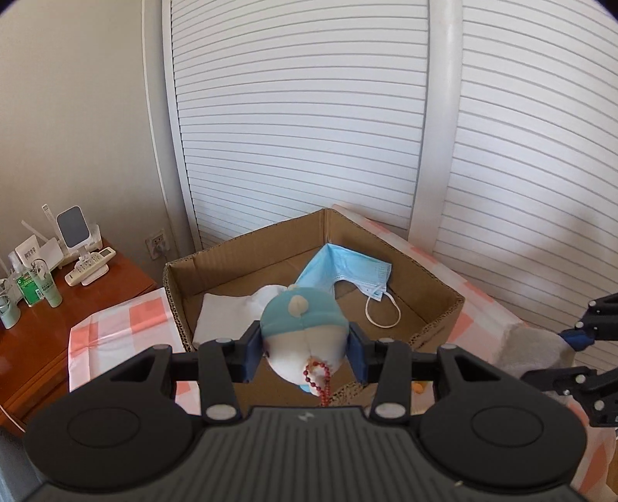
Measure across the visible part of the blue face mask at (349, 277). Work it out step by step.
Real span ≈ 11.2 cm
Opposite edges: (312, 258), (393, 300)
Span in pixels = √((393 - 312)² + (300 - 258)²) = 91 px
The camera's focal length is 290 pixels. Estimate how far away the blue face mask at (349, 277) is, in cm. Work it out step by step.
Depth = focal length · real span / span in pixels = 290 · 11.2 / 91 = 35.7 cm
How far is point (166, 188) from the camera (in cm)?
86.7
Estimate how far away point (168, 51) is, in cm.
61.2
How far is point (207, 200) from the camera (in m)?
0.862
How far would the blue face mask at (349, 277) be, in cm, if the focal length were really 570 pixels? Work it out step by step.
Depth = focal length · real span / span in pixels = 570 · 11.2 / 91 = 70.2 cm
